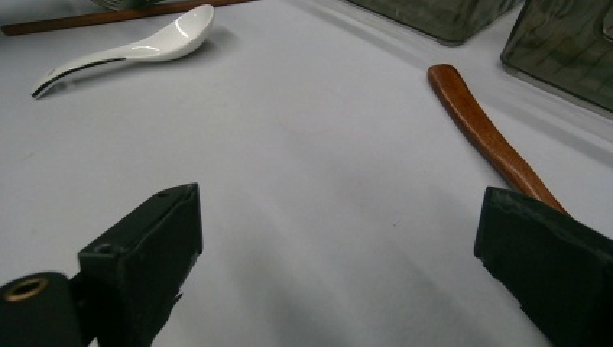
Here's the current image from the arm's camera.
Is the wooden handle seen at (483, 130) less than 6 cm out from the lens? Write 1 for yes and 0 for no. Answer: 0
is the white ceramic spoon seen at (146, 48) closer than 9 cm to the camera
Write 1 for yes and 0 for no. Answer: 0
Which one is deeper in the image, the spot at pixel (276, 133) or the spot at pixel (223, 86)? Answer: the spot at pixel (223, 86)
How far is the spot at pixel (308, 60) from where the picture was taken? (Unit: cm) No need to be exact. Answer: 21 cm
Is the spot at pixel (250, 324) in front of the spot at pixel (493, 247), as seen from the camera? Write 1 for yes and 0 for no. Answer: 0
